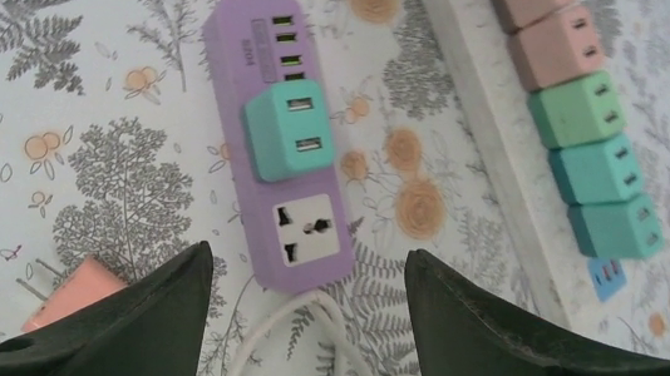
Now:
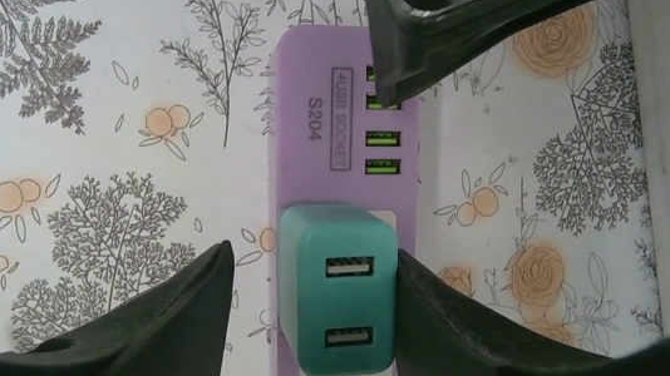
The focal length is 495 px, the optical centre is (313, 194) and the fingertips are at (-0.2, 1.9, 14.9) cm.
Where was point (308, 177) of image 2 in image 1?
[251, 87]
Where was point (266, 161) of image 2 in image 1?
[214, 97]
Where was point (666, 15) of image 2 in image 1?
out of view
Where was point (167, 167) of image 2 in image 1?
[148, 110]
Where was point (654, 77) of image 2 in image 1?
[436, 13]
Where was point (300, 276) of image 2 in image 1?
[275, 116]
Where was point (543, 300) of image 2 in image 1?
[412, 165]
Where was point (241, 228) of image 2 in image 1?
[207, 146]
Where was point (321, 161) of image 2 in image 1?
[257, 77]
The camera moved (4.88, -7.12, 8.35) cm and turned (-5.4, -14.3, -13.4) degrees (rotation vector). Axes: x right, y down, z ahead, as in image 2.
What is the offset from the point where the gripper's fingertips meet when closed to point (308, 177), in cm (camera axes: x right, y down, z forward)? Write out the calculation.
Same point in image 1: (251, 87)
Lens distortion: small
Corrected for the turn = (251, 87) rotated by (5.4, 14.3, 13.4) degrees = (407, 39)
Parallax in y = 39 - 177 = -138 px
Pixels from centre = 39 - 194 = -155 px
Depth = (focal length * move down - pixels from centre * move ahead) / parallax = (495 * (-7.12) - (-155) * 8.35) / (-138) = (-3524.4 - (-1294.25)) / (-138) = -2230.15 / (-138) = 16.2 cm
Right of the camera = (x - centre x) * depth / focal length = (308 - 313) * 16.2 / 495 = -0.2 cm
Down from the camera = (y - centre y) * depth / focal length = (177 - 194) * 16.2 / 495 = -0.6 cm
Offset = (right, down, depth) - fingertips = (-0.2, -0.6, 16.2) - (-0.2, 1.9, 14.9) = (0.0, -2.5, 1.3) cm
Between the fingers? no
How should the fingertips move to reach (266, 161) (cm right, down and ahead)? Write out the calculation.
Same point in image 1: (214, 97)
Lens distortion: small
Corrected for the turn = (214, 97) rotated by (5.4, 14.3, 13.4) degrees = (368, 43)
Parallax in y = 43 - 161 = -118 px
Pixels from centre = 43 - 194 = -151 px
Depth = (focal length * move down - pixels from centre * move ahead) / parallax = (495 * (-7.12) - (-151) * 8.35) / (-118) = (-3524.4 - (-1260.85)) / (-118) = -2263.55 / (-118) = 19.2 cm
Right of the camera = (x - centre x) * depth / focal length = (266 - 313) * 19.2 / 495 = -1.8 cm
Down from the camera = (y - centre y) * depth / focal length = (161 - 194) * 19.2 / 495 = -1.3 cm
Offset = (right, down, depth) - fingertips = (-1.8, -1.3, 19.2) - (-0.2, 1.9, 14.9) = (-1.6, -3.2, 4.3) cm
Between the fingers? no
